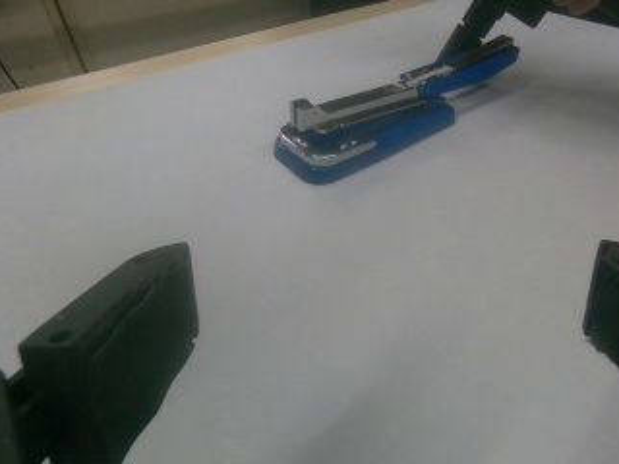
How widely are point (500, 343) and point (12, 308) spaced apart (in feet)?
0.712

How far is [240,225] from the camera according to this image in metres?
0.235

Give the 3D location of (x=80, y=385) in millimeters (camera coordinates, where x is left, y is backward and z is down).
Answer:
(31, -59, 21)

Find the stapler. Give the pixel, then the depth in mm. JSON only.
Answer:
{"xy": [372, 130], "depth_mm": 276}

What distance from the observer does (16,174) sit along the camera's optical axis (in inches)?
11.09

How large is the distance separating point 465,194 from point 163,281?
0.685 feet

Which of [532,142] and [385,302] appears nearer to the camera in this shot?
[385,302]

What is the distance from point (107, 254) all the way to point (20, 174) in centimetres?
10.9

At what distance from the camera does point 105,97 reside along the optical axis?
36.0 centimetres

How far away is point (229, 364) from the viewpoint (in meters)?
0.173

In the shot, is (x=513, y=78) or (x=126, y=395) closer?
(x=126, y=395)

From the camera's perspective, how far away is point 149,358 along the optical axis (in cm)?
7.3

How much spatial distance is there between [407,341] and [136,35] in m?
1.533

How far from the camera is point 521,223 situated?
0.225m

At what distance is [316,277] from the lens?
0.671 feet

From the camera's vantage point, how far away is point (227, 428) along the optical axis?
6.08 inches

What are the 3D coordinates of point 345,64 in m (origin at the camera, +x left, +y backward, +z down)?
(-0.035, -0.398, -0.160)
